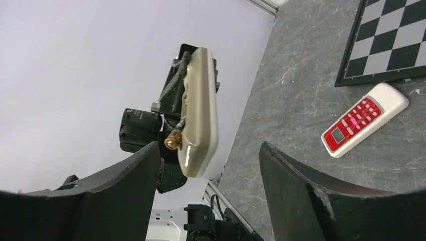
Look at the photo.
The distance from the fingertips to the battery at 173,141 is three centimetres.
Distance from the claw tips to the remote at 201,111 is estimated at three centimetres.
